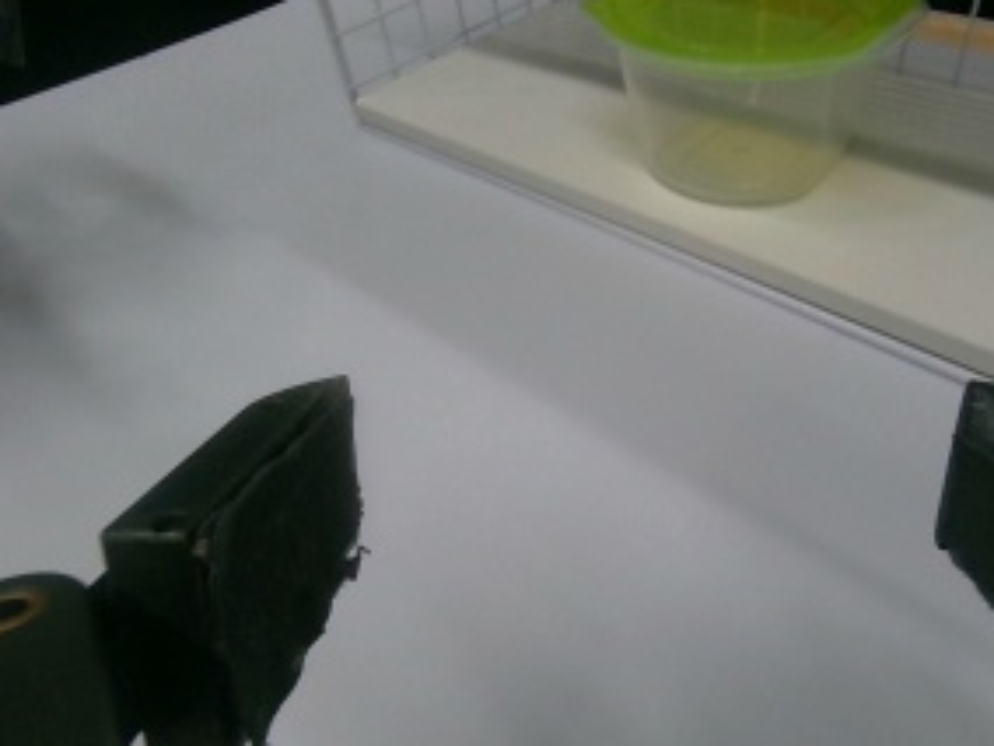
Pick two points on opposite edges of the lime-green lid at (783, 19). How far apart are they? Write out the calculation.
True span ~ 10.2 cm
Edge pixels: (596, 19), (911, 19)
Span in the image = 911 - 596 = 315 px
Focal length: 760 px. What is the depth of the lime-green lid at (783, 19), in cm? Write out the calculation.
Distance from the camera = focal length * true span / span in the image = 760 * 10.2 / 315 = 24.6 cm
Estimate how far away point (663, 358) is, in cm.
25.0
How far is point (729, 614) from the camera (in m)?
0.185
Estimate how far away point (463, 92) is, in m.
0.374
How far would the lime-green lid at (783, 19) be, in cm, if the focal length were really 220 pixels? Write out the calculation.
Distance from the camera = focal length * true span / span in the image = 220 * 10.2 / 315 = 7.1 cm
